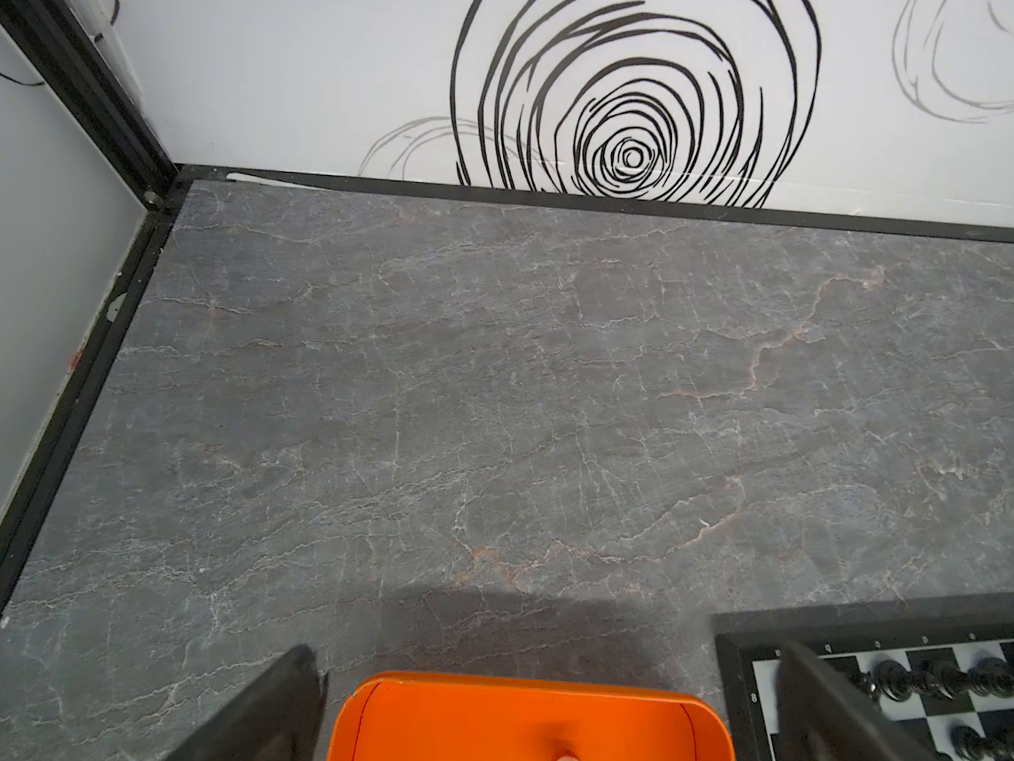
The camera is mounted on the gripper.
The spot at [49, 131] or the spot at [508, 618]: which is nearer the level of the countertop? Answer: spot at [508, 618]
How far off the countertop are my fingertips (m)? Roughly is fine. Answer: 0.21
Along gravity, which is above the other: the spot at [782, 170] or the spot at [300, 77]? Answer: spot at [300, 77]
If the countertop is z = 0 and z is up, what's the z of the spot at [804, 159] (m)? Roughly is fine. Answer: 0.03
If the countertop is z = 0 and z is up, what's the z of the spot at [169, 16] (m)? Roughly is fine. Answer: 0.09
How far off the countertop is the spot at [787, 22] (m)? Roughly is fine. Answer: 0.13
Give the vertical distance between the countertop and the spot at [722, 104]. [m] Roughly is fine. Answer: 0.07
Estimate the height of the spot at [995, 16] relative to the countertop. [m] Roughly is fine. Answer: 0.15
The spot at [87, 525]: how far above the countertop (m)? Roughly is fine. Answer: 0.00
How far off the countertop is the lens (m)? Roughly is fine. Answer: 0.32
